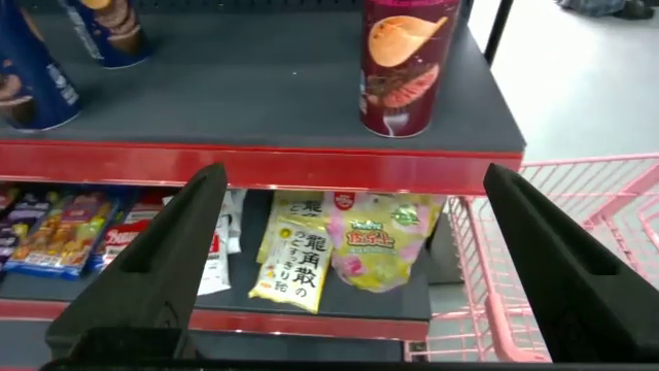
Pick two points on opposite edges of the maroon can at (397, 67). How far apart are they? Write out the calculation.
Real size ≈ 5.9 cm
Edges: (362, 66), (441, 69)
Size in pixels = √((441 − 362)² + (69 − 66)²) = 79 px
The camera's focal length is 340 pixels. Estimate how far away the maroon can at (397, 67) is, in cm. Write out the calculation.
Distance = focal length × real size / size in pixels = 340 × 5.9 / 79 = 25.4 cm
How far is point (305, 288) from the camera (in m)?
0.634
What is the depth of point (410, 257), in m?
0.577
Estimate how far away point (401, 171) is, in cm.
29.1
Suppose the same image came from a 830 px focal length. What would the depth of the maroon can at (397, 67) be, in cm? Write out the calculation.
Distance = focal length × real size / size in pixels = 830 × 5.9 / 79 = 62.0 cm
